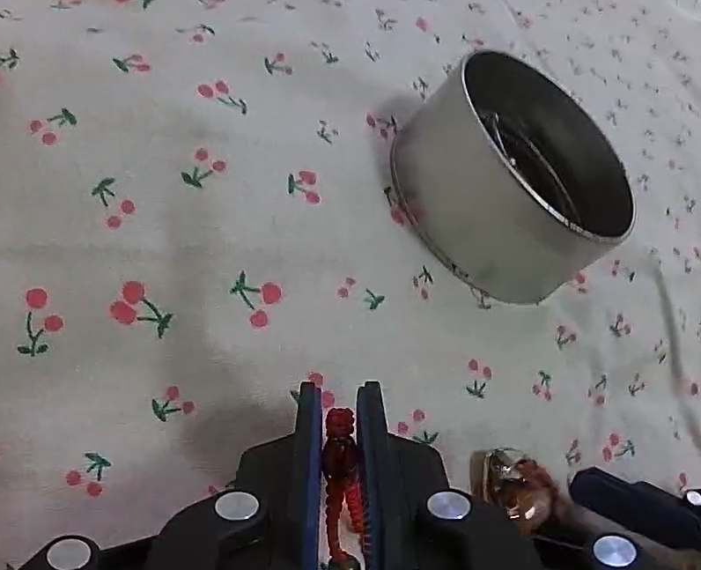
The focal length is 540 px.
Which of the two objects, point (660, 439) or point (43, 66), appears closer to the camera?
point (43, 66)

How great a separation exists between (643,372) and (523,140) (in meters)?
0.123

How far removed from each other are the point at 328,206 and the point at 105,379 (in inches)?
3.49

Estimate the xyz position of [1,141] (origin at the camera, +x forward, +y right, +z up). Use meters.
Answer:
(0.128, -0.100, 0.040)

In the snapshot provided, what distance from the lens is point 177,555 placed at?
6.6 centimetres

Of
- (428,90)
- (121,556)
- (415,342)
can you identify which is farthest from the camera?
(428,90)

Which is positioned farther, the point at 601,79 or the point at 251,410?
the point at 601,79

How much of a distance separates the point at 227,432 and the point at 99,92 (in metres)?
0.105

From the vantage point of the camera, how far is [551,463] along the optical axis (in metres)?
0.181

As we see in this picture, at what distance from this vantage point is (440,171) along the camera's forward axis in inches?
7.44

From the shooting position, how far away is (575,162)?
0.236 metres

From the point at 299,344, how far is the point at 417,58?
0.551 feet

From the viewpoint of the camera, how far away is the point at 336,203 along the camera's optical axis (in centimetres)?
18.0

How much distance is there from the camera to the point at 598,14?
1.328 ft

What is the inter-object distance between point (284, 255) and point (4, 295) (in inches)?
3.22

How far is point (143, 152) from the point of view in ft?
0.480

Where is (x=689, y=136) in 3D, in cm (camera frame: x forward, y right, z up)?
(36.3, 27.3, 11.6)

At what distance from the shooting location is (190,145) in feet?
0.508

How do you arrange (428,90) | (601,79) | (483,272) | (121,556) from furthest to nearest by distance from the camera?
(601,79) > (428,90) > (483,272) > (121,556)

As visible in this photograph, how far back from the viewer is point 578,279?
23.5 centimetres

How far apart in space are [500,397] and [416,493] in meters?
0.101

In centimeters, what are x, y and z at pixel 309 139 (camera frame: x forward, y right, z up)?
(18.6, -1.4, 5.1)

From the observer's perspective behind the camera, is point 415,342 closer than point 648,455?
Yes
